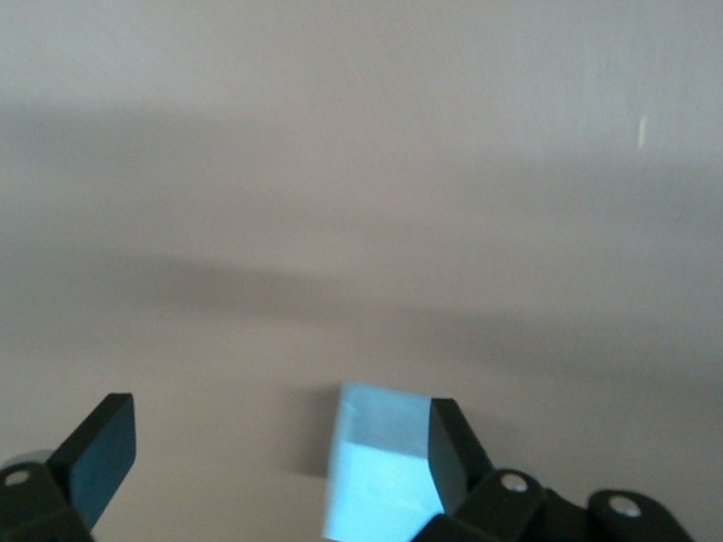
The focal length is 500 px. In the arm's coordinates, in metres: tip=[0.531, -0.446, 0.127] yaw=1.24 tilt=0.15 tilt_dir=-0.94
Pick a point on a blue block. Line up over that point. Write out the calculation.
Blue block: at (377, 470)
Going straight down, the gripper lands at: (313, 304)
Offset right in the image ≈ 0.036 m
Offset up in the image ≈ -0.100 m
Image right, in the arm's axes = (cos(yaw), sin(yaw)) = (cos(1.24), sin(1.24)) = (0.325, 0.946)
Image up, in the arm's axes = (-sin(yaw), cos(yaw)) = (-0.946, 0.325)
Move = offset right * image right + offset up * image up = 0.036 * (0.325, 0.946) + (-0.100) * (-0.946, 0.325) = (0.106, 0.002) m
New position = tip + move = (0.531, -0.446) + (0.106, 0.002) = (0.637, -0.444) m
Length of the move = sqrt(0.106^2 + 0.002^2) = 0.106 m
Lined up already (within 0.02 m)? 0.106 >= 0.02, so no
